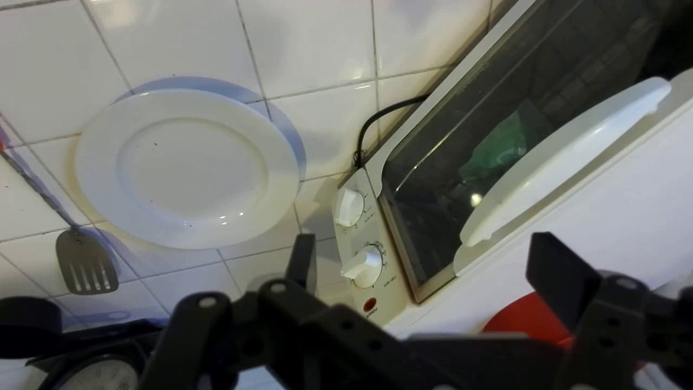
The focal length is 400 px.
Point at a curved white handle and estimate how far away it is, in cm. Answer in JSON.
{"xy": [586, 136], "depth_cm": 22.2}
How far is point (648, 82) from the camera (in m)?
0.217
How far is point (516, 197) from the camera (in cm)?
24.5
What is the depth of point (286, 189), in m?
0.439
